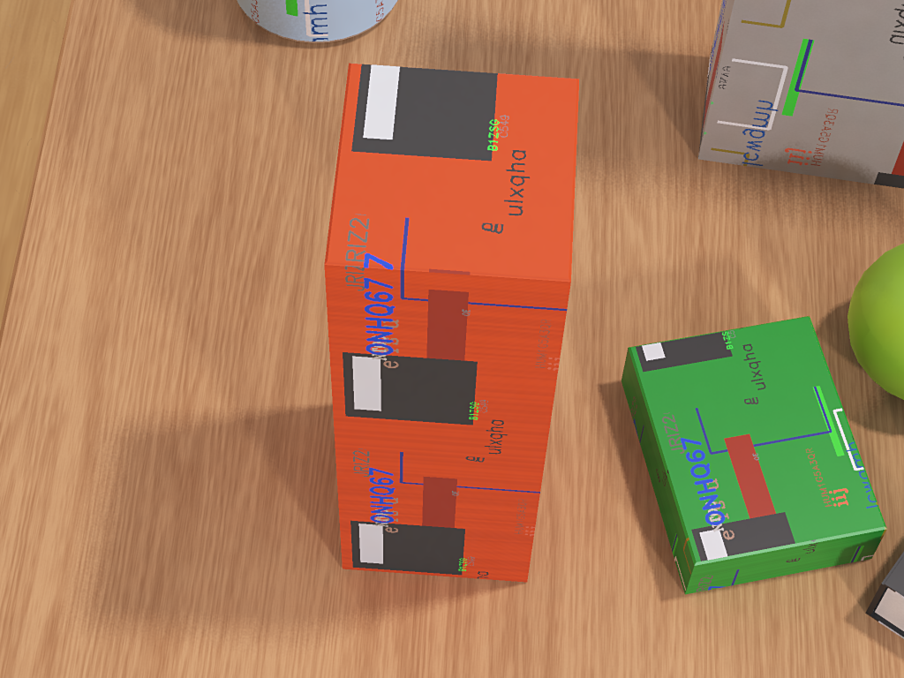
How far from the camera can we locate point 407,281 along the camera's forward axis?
1.676ft

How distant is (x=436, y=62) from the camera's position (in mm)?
797

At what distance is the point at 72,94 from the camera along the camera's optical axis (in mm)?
784

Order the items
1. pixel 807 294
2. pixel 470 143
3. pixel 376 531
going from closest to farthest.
pixel 470 143
pixel 376 531
pixel 807 294

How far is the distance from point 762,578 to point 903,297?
112 millimetres

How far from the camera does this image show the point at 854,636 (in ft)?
2.19

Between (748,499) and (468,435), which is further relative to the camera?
(748,499)

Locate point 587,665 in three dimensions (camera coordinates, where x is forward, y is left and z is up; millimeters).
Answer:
(661, -47, -114)

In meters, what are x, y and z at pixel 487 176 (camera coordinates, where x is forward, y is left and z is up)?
(0.522, -0.010, 0.045)

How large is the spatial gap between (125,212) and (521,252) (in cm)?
28.7

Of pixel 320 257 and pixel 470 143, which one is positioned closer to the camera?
pixel 470 143

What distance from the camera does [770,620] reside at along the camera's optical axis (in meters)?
0.67

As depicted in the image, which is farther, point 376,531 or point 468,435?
point 376,531

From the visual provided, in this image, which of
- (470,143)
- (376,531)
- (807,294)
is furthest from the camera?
(807,294)

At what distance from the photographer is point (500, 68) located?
0.80m

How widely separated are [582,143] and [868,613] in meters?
0.23

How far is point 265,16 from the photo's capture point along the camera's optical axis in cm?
79.0

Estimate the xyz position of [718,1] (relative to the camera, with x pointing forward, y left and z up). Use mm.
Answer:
(818, -115, 146)

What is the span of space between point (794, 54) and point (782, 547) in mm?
187

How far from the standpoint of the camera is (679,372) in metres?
0.69

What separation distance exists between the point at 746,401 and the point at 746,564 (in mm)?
61

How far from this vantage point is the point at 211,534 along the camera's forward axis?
26.89 inches

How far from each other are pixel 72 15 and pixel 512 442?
0.33 meters
